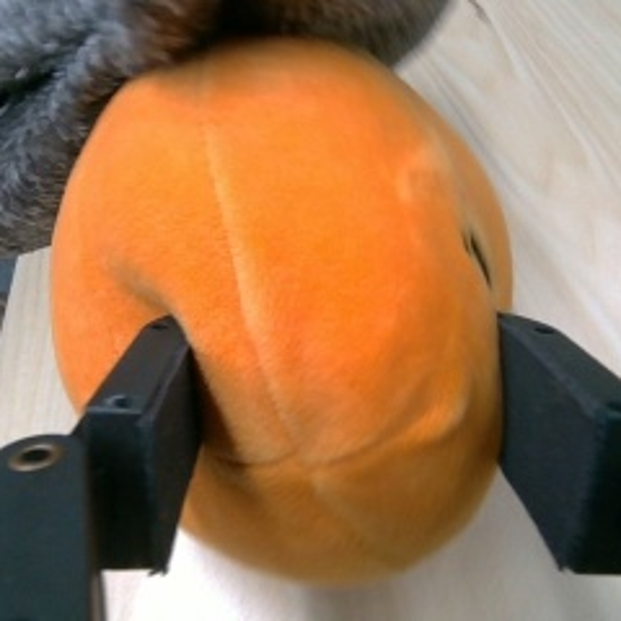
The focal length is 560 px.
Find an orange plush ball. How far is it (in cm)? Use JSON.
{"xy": [285, 298], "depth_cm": 8.0}
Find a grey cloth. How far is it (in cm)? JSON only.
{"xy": [65, 78], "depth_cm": 13.6}
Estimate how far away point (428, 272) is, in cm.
8.3
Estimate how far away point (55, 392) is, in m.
0.213
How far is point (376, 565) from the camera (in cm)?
8.9
